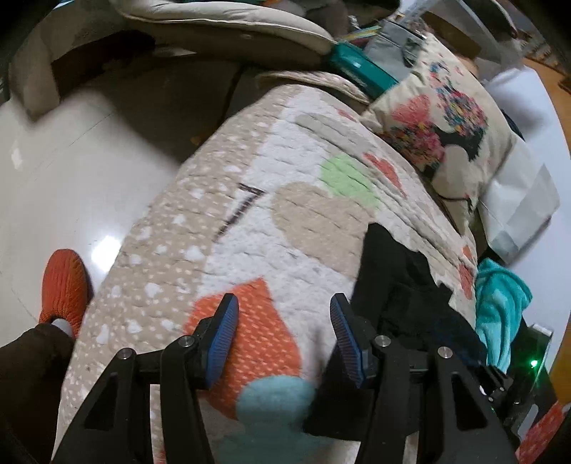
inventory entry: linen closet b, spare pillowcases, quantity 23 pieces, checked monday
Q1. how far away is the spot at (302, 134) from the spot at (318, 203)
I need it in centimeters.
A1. 10.7 centimetres

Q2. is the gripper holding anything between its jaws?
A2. no, nothing between them

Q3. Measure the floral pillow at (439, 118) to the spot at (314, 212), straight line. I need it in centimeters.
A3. 36.2 centimetres

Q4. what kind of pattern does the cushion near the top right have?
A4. it has red and pink flowers on a pale background.

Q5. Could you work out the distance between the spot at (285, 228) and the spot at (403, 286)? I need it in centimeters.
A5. 12.3 centimetres

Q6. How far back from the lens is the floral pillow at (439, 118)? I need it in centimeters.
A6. 29.9 centimetres

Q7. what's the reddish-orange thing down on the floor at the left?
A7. looks like a slipper or shoe

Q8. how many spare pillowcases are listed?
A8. 23 pieces

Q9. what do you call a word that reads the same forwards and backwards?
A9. a palindrome

